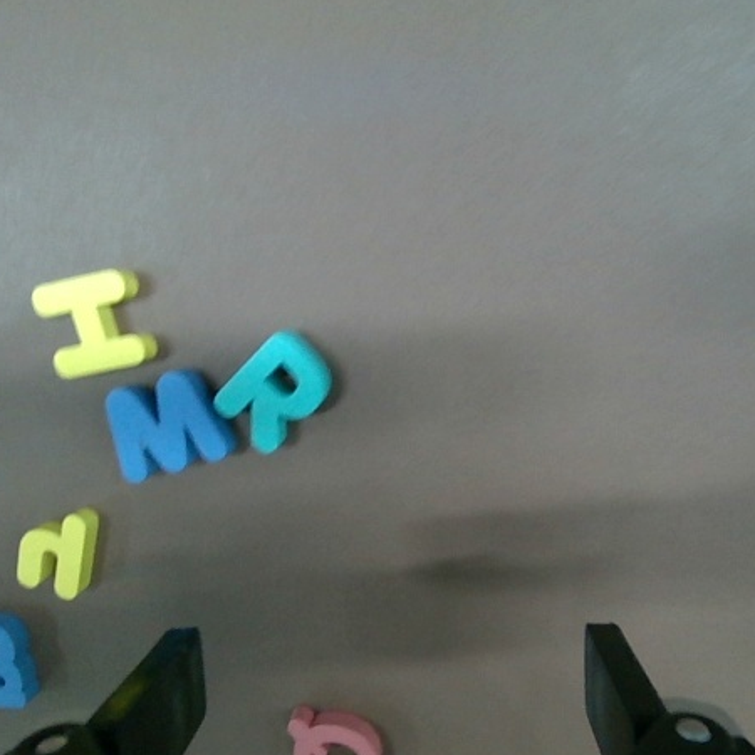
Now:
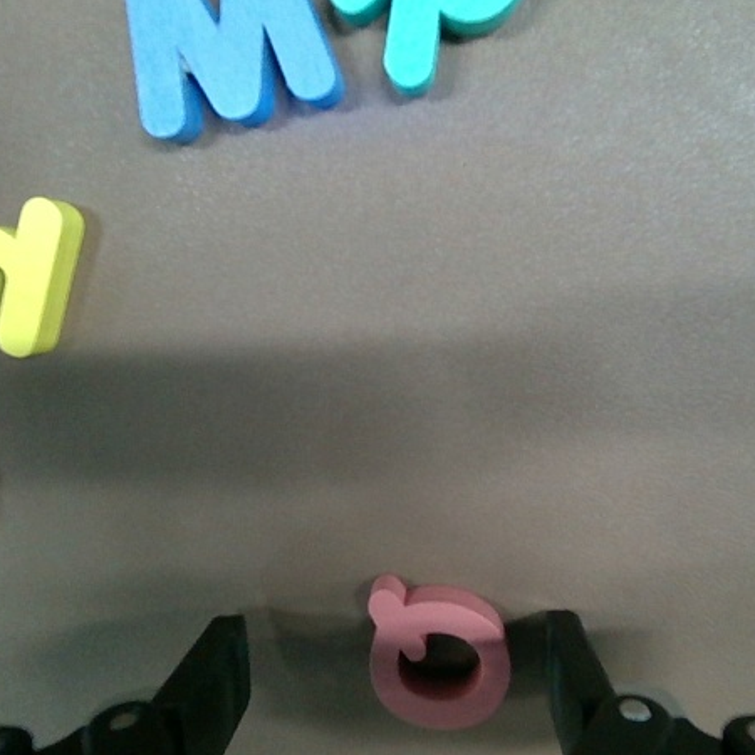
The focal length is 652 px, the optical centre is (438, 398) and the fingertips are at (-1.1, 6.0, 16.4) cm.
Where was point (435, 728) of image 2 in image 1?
out of view
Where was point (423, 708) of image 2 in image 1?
out of view
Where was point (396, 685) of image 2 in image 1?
out of view
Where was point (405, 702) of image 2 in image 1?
out of view
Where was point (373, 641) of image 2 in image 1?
[293, 749]
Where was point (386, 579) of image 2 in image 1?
[301, 709]
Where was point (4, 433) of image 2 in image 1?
[64, 634]
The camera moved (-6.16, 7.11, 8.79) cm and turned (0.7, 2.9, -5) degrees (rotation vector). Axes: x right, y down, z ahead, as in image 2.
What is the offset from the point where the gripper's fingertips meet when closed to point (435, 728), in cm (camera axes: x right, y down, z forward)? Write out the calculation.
Match in image 1: out of view, so can't triangulate
Depth by eye ≈ 14.5 cm
Right of the camera = (x - centre x) · depth / focal length = (435 - 438) · 14.5 / 652 = -0.1 cm
Down from the camera = (y - centre y) · depth / focal length = (728 - 398) · 14.5 / 652 = 7.3 cm
From the fingertips = (right, down, depth) - fingertips = (-0.1, 7.3, 14.5) - (-1.1, 6.0, 16.4) = (1.0, 1.3, -1.9) cm
Would closing now pinch that exact spot? maybe
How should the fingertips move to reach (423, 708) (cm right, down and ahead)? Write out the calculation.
Match in image 1: out of view, so can't triangulate
Depth by eye ≈ 14.5 cm
Right of the camera = (x - centre x) · depth / focal length = (423 - 438) · 14.5 / 652 = -0.3 cm
Down from the camera = (y - centre y) · depth / focal length = (708 - 398) · 14.5 / 652 = 6.9 cm
From the fingertips = (right, down, depth) - fingertips = (-0.3, 6.9, 14.5) - (-1.1, 6.0, 16.4) = (0.8, 0.9, -1.9) cm
Would closing now pinch that exact spot? yes
